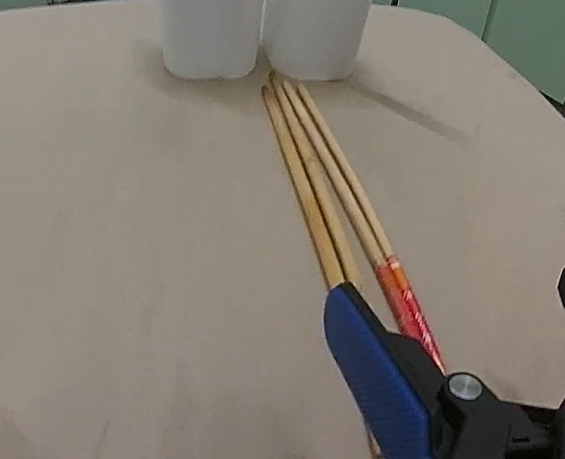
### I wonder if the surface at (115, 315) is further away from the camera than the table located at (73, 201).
no

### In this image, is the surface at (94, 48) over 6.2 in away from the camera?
yes

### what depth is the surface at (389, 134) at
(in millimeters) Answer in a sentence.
The surface at (389, 134) is at a depth of 289 mm.

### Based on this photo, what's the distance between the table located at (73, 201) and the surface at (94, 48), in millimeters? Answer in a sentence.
In the real scene, the table located at (73, 201) and the surface at (94, 48) are separated by 165 mm, point to point.

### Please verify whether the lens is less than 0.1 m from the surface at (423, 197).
no

